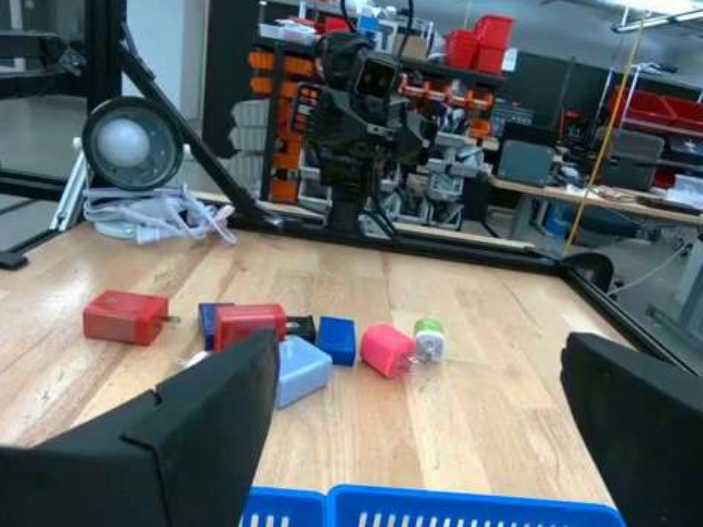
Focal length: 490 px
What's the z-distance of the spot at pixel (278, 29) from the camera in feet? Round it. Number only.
9
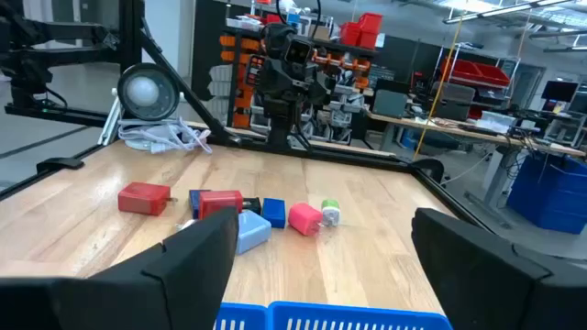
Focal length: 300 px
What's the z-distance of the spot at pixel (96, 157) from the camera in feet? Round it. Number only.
2
